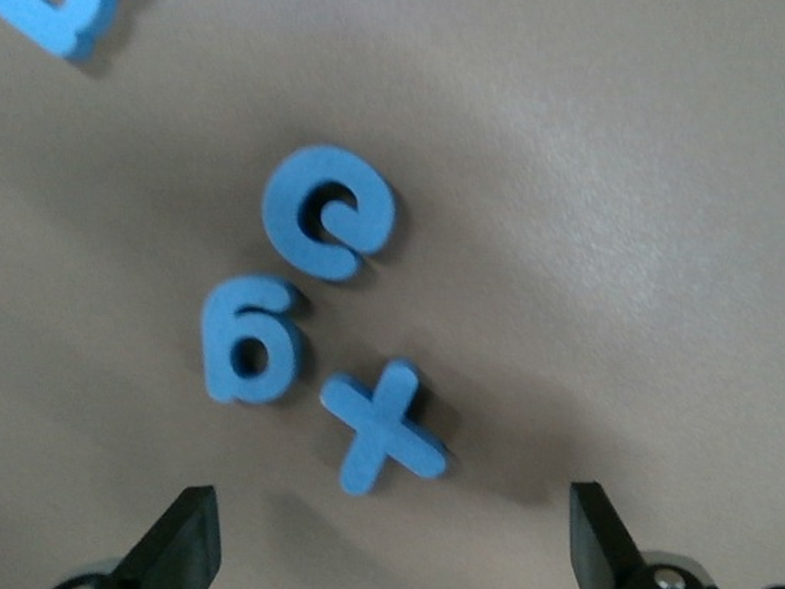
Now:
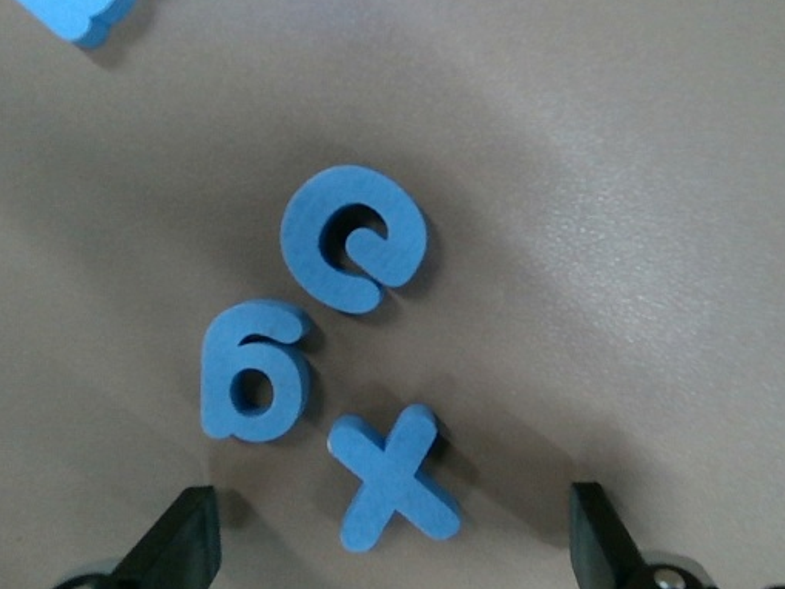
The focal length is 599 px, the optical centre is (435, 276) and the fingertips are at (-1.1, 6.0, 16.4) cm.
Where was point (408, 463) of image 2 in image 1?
[394, 411]
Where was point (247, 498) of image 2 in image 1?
[254, 454]
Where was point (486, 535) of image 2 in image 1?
[472, 473]
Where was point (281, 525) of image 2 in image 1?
[287, 476]
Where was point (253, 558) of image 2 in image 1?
[265, 511]
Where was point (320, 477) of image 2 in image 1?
[317, 430]
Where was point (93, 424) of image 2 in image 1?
[109, 398]
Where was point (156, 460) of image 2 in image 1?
[168, 426]
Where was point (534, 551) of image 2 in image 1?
[519, 489]
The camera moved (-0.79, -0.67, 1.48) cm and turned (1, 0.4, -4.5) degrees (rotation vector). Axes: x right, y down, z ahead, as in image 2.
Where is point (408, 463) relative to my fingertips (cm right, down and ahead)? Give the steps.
In image 1: (394, 411)
Lens distortion: small
Corrected for the turn = (394, 411) rotated by (-1, -0.4, 4.5) degrees = (379, 418)
Parallax in y = 418 - 463 = -45 px
Pixels from centre = 418 - 276 = 142 px
Depth = (focal length · move down - pixels from centre · move ahead) / parallax = (599 · (-0.67) - 142 · 1.48) / (-45) = (-401.33 - 210.16) / (-45) = -611.49 / (-45) = 13.6 cm
Right of the camera = (x - centre x) · depth / focal length = (408 - 435) · 13.6 / 599 = -0.6 cm
Down from the camera = (y - centre y) · depth / focal length = (463 - 276) · 13.6 / 599 = 4.2 cm
Offset = (right, down, depth) - fingertips = (-0.6, 4.2, 13.6) - (-1.1, 6.0, 16.4) = (0.5, -1.8, -2.8) cm
Between the fingers? no
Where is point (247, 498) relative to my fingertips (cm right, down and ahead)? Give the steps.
In image 1: (254, 454)
Lens distortion: small
Corrected for the turn = (254, 454) rotated by (-1, -0.4, 4.5) degrees = (235, 451)
Parallax in y = 451 - 498 = -47 px
Pixels from centre = 451 - 276 = 175 px
Depth = (focal length · move down - pixels from centre · move ahead) / parallax = (599 · (-0.67) - 175 · 1.48) / (-47) = (-401.33 - 259) / (-47) = -660.33 / (-47) = 14.0 cm
Right of the camera = (x - centre x) · depth / focal length = (247 - 435) · 14.0 / 599 = -4.4 cm
Down from the camera = (y - centre y) · depth / focal length = (498 - 276) · 14.0 / 599 = 5.2 cm
Offset = (right, down, depth) - fingertips = (-4.4, 5.2, 14.0) - (-1.1, 6.0, 16.4) = (-3.3, -0.8, -2.4) cm
Between the fingers? maybe
